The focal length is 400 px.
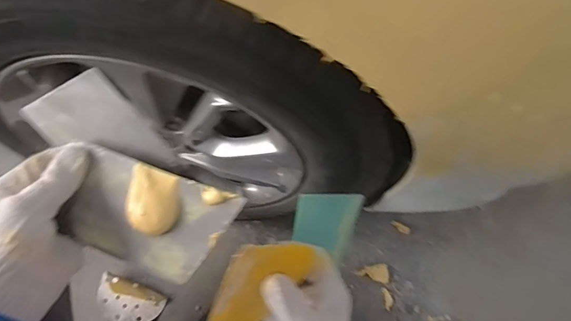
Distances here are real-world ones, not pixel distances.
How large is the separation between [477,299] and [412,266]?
0.19m

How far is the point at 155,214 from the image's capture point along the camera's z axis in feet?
0.90

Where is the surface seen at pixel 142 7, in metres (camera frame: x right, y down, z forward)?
(-0.129, -0.137, 0.359)

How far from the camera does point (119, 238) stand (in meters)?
0.28

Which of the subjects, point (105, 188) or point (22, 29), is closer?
point (105, 188)

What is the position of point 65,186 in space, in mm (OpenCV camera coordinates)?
(-160, 19, 278)

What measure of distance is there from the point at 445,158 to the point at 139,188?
364 millimetres

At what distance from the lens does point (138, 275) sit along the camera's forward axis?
82.4cm

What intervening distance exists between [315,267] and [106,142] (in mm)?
197

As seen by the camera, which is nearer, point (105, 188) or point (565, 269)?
point (105, 188)

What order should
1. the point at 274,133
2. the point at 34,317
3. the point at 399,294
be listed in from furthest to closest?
the point at 399,294 > the point at 274,133 > the point at 34,317

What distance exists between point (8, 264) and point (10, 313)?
0.04 m

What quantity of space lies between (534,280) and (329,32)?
87.5cm

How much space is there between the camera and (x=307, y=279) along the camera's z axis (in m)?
0.33

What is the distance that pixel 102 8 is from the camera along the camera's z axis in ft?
1.18

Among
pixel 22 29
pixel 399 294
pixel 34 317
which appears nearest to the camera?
pixel 34 317

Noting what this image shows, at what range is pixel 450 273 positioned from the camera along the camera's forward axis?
98.7 centimetres

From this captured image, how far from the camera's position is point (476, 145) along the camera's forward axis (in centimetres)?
45.5

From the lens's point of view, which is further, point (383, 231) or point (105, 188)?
point (383, 231)

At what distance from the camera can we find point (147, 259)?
281 mm

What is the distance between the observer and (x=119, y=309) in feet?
2.62

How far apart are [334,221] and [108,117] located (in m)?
0.46

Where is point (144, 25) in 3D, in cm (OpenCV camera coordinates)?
(-13.1, -12.5, 37.1)
